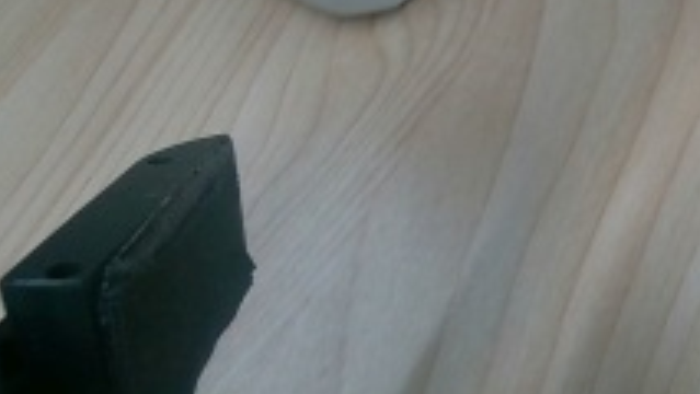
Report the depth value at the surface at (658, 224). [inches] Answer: 5.2 inches
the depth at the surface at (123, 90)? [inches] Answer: 7.1 inches
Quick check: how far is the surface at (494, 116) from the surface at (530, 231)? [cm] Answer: 2.7 centimetres
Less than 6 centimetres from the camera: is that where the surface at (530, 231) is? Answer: nope
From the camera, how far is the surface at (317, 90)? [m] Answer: 0.165 metres
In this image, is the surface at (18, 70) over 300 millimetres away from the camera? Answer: nope
